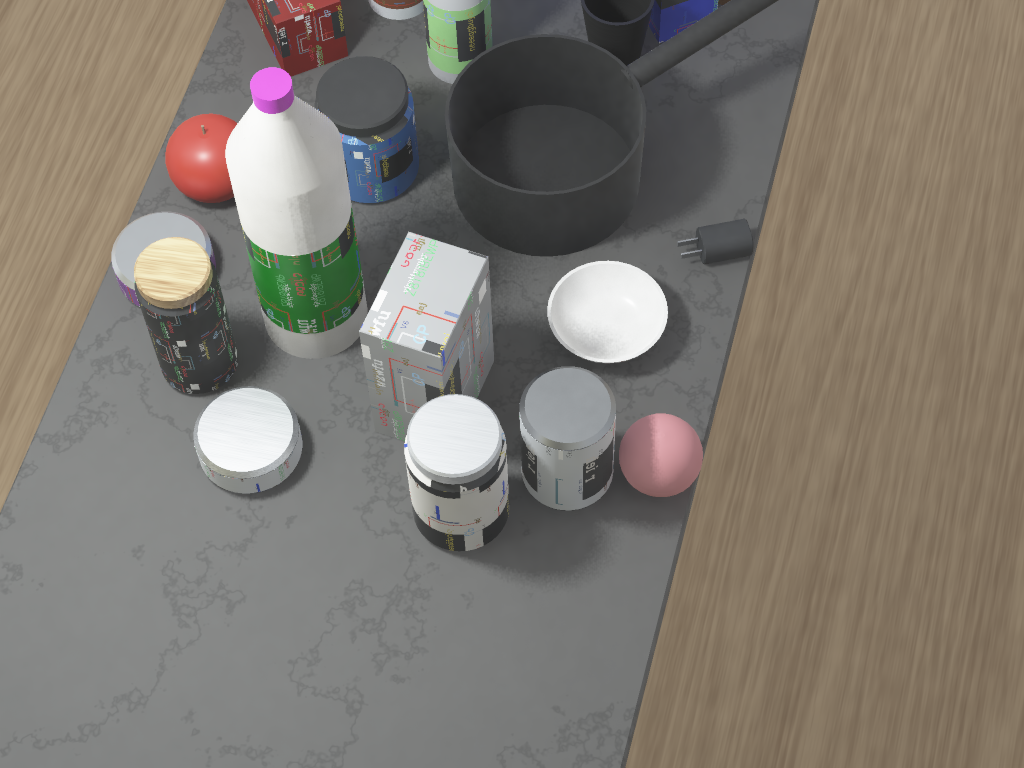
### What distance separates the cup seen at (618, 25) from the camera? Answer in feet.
roughly 6 feet

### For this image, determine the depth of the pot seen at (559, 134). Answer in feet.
roughly 6 feet

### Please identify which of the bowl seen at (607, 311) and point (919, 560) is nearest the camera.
the bowl seen at (607, 311)

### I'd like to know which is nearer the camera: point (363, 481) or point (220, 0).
point (363, 481)

